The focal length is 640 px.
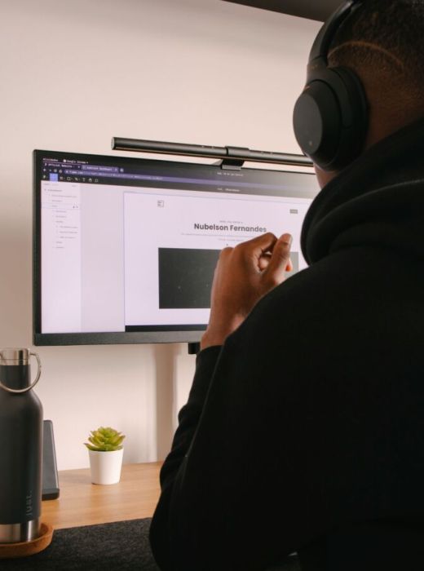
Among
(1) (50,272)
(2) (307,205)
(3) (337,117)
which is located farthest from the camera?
(2) (307,205)

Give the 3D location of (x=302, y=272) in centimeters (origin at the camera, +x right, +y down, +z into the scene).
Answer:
(7, -1, 50)

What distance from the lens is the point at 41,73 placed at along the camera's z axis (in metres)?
1.25

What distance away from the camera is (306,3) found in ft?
4.82

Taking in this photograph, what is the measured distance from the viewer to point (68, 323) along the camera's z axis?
1122 millimetres

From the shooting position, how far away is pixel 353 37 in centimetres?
59

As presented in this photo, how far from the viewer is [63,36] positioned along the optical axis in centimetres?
127

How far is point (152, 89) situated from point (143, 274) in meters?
0.43

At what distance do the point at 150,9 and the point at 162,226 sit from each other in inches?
19.4

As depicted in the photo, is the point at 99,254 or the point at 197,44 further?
the point at 197,44

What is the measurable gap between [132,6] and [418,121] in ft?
3.27

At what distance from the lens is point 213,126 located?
1.42 metres

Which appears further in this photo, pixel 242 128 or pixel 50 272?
pixel 242 128

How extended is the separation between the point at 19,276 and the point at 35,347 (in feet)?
0.46

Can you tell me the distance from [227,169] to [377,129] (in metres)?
0.72

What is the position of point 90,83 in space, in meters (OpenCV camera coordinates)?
(-0.25, -0.41, 1.29)

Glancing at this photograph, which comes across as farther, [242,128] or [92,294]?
[242,128]

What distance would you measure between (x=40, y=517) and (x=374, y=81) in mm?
671

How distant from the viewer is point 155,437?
4.38ft

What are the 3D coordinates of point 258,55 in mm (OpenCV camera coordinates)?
(106, -531, 1469)

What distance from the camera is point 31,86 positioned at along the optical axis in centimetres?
125

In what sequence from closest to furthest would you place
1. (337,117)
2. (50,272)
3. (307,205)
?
(337,117) → (50,272) → (307,205)

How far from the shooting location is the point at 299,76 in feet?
4.99
